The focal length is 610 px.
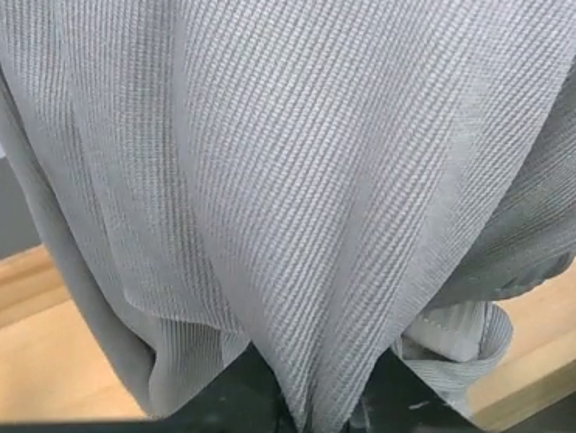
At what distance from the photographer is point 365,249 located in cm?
8.2

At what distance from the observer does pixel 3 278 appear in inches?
16.26

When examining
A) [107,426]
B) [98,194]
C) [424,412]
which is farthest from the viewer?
[98,194]

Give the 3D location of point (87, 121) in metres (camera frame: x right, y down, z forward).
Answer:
(-0.032, -0.015, 0.100)

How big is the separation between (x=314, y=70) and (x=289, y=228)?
0.069ft

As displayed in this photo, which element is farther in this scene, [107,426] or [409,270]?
[409,270]

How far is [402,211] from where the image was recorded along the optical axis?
0.081 meters

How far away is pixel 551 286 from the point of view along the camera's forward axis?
40.1 centimetres

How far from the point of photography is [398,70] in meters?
0.079

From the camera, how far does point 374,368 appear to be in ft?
0.315

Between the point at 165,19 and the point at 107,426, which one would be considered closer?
the point at 107,426

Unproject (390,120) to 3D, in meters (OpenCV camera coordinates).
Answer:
(0.014, -0.013, 0.079)

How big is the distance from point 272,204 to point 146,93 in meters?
0.027

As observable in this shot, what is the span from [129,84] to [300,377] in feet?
0.163

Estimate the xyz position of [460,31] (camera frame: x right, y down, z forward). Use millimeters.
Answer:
(22, -24, 77)

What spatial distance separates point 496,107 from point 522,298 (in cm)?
34.8

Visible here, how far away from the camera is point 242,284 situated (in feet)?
0.291

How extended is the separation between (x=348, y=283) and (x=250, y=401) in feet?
0.071

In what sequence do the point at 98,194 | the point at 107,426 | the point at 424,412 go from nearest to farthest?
the point at 107,426
the point at 424,412
the point at 98,194

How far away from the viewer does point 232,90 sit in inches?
3.21

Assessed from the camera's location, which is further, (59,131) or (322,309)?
(59,131)

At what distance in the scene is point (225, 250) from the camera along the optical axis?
8.9cm

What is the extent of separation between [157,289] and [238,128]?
0.035 metres
